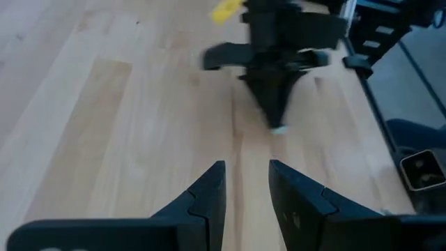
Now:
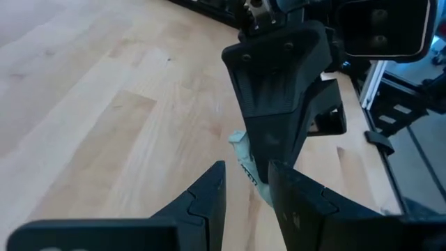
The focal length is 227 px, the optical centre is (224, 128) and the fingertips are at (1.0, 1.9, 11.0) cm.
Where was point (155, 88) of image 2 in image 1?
[129, 52]
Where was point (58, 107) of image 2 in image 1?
[42, 87]
